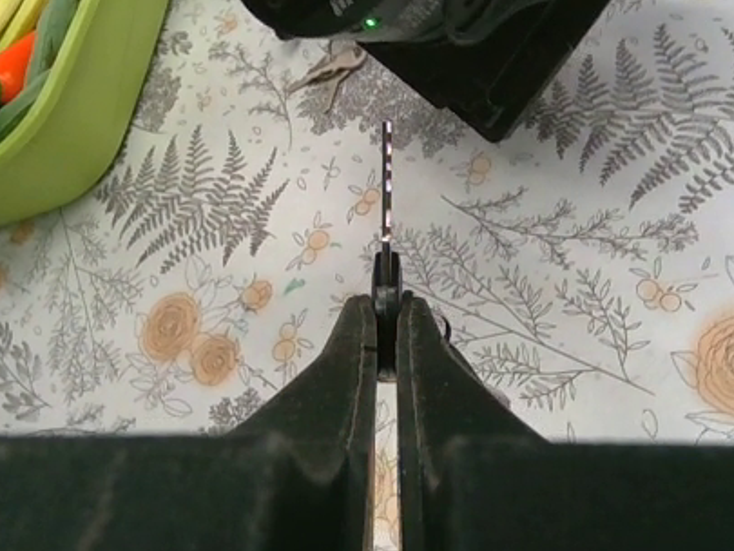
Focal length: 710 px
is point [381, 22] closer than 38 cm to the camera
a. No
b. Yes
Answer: b.
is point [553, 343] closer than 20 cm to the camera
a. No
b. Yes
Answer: a.
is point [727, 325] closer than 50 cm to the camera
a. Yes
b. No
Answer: a.
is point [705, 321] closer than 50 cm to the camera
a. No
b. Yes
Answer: b.
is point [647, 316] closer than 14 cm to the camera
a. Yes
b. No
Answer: b.
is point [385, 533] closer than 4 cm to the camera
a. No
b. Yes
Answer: a.
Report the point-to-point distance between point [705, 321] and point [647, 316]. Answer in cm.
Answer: 2.2 cm
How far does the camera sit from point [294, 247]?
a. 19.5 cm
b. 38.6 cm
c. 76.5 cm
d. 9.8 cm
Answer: b.
